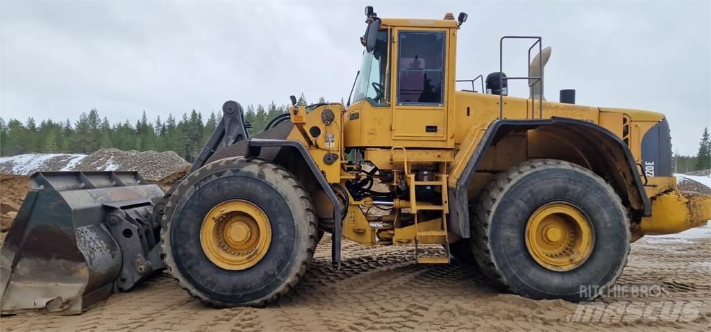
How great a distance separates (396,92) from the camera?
463 cm

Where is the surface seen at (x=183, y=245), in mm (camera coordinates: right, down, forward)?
(-1624, 751, 3971)

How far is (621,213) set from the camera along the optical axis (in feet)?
13.7

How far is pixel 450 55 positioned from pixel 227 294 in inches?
133

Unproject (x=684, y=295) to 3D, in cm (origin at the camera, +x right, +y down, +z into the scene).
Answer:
(356, 140, 455)

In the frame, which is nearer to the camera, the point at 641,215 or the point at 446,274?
the point at 641,215

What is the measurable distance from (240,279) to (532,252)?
112 inches

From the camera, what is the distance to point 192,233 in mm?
4000

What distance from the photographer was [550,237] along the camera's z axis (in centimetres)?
427

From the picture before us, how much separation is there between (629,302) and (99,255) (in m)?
5.22

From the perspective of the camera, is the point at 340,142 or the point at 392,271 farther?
the point at 392,271

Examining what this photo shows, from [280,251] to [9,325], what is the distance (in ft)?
7.48

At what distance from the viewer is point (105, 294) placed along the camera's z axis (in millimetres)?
4133

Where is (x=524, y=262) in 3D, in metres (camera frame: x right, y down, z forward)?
(1.67, 0.95, 4.14)

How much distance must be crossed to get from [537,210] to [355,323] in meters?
2.12

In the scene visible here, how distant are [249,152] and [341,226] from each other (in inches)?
48.2

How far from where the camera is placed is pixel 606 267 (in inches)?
163

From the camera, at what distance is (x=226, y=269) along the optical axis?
3977 millimetres

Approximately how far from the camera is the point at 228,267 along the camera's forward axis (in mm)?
3986

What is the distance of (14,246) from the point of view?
385cm
